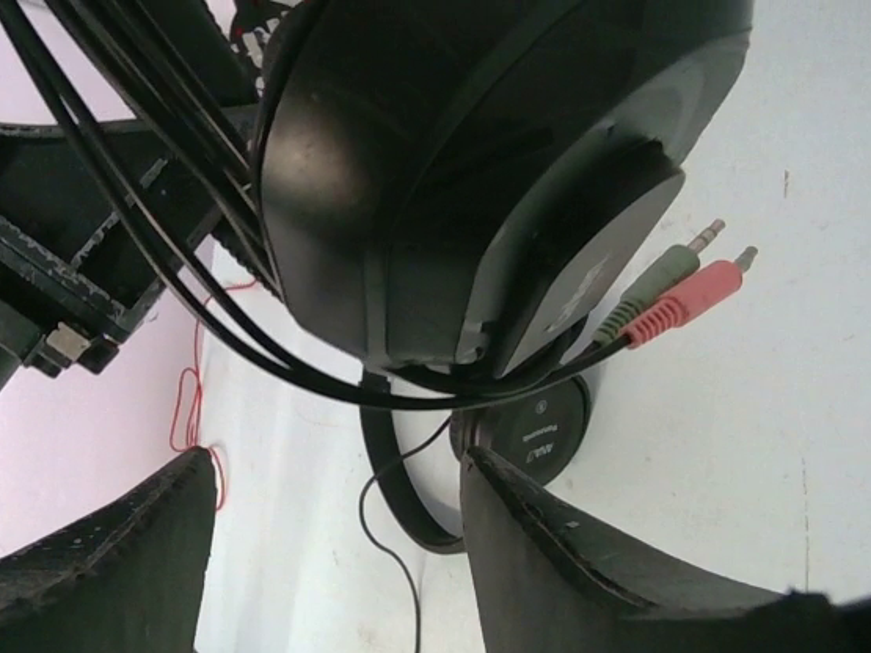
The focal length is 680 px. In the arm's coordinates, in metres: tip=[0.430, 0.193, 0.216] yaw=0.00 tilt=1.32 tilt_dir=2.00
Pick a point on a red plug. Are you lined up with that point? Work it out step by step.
Red plug: pixel (713, 283)
Where the gripper would land if lowered vertically: (804, 475)
Gap right in the image ≈ 0.051 m (measured parallel to the ground, though from here the point appears left of the landing spot)
Gap up in the image ≈ 0.037 m
Image right, in the arm's axes = (cos(yaw), sin(yaw)) = (cos(0.00), sin(0.00)) = (1.000, 0.000)
Image up, in the arm's axes = (-sin(yaw), cos(yaw)) = (0.000, 1.000)
Move = gap right × image right + gap up × image up = 0.051 × (1.000, 0.000) + 0.037 × (0.000, 1.000) = (0.051, 0.037) m
Goal = tip + move = (0.430, 0.193) + (0.051, 0.037) = (0.481, 0.230) m
Length of the move = √(0.051² + 0.037²) = 0.063 m
Lined up (within 0.02 m)? 0.063 ≥ 0.02, so no
